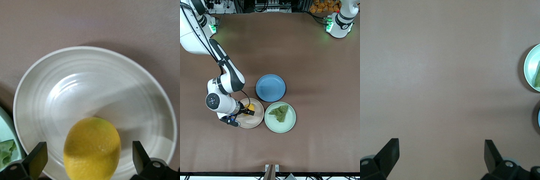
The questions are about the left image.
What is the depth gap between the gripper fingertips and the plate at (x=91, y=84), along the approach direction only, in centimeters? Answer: Approx. 0.7cm.
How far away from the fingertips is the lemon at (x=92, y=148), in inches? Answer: Roughly 1.0in.
